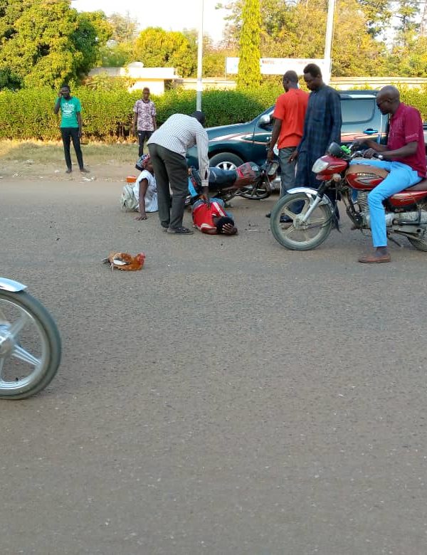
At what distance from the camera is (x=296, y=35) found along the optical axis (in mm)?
49781

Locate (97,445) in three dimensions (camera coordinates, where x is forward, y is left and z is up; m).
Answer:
(3.50, 0.58, -0.84)

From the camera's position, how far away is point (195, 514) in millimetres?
2912

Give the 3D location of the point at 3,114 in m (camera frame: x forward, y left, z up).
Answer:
(23.31, 7.02, 5.45)

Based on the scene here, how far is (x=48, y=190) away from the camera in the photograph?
1288 centimetres

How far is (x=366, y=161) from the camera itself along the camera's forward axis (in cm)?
750

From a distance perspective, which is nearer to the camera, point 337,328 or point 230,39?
point 337,328

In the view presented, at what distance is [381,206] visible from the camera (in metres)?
7.30

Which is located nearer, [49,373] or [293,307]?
[49,373]

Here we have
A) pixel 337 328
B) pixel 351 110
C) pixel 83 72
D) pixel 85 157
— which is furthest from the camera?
pixel 83 72

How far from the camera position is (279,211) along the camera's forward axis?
7754mm

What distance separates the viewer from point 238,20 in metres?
57.1

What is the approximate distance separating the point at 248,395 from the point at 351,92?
9601 mm

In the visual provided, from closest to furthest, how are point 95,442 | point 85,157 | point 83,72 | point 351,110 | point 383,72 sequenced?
1. point 95,442
2. point 351,110
3. point 85,157
4. point 83,72
5. point 383,72

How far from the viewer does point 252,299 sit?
6031 mm

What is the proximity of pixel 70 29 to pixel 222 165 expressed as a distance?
26.6 meters

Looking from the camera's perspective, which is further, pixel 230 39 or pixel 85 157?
pixel 230 39

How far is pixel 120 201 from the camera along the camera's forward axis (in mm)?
10805

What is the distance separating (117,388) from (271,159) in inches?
241

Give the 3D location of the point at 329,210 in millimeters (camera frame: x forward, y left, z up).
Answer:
(7750, -1283, 738)

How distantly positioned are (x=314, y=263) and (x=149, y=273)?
1775mm

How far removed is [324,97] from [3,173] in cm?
917

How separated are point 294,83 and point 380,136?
335 centimetres
